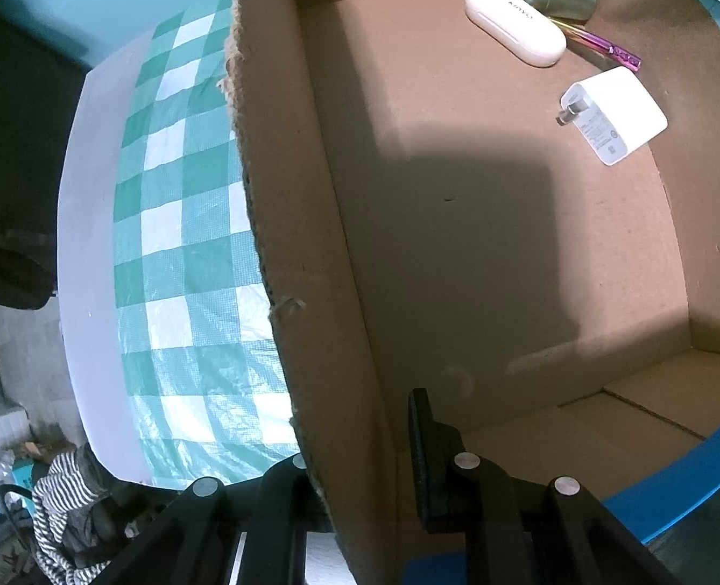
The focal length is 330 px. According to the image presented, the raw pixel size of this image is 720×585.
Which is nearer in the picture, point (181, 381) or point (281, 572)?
point (281, 572)

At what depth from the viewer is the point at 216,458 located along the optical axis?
0.174 meters

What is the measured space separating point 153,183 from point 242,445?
0.590 ft

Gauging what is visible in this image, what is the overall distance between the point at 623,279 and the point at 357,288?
15.4cm

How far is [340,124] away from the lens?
161mm

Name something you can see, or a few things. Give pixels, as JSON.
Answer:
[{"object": "stiff box wall", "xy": [298, 325]}]

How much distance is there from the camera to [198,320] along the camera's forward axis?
0.178 meters

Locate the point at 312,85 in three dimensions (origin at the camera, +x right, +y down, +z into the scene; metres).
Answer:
(-0.029, -0.120, 0.163)

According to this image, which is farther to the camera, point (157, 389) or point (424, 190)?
point (157, 389)

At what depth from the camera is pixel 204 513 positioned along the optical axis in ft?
0.183

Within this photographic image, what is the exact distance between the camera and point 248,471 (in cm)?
17.2

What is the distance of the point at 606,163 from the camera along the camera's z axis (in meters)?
0.144

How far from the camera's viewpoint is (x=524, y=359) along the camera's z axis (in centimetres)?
15.2

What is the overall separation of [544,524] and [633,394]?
0.122 meters

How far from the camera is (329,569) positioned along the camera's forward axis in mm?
163

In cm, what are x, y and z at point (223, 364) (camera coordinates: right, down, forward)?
(-7.9, 4.0, 17.5)

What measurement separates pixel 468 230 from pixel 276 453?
16.1cm

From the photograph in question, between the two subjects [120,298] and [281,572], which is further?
[120,298]
